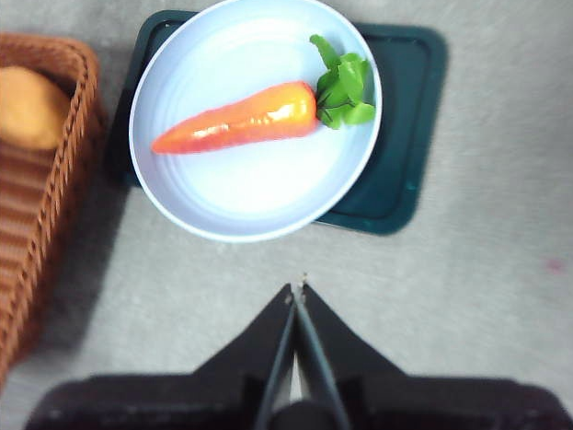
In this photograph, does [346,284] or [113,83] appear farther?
[113,83]

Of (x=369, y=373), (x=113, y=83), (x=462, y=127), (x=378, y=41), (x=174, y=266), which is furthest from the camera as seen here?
(x=113, y=83)

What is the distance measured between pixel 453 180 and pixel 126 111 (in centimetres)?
28.2

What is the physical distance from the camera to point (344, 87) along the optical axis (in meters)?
0.28

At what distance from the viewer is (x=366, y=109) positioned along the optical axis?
0.28 metres

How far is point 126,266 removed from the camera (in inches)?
13.98

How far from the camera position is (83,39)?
40.5 cm

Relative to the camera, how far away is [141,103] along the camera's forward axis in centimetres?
33.6

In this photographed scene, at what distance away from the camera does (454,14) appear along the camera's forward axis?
0.31 meters

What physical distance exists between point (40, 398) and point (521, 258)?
1.296ft

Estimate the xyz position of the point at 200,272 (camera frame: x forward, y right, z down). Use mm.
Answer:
(337, -70, 46)

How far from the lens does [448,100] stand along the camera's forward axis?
30.5 centimetres

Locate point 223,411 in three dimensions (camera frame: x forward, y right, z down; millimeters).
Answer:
(53, -8, 25)

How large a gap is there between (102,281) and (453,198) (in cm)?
29.2

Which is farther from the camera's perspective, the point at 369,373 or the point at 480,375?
the point at 480,375

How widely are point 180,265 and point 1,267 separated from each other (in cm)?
17.2

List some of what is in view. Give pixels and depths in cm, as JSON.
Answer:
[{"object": "plate", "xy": [233, 202], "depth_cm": 32.9}]

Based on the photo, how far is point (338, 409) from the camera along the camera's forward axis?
71mm
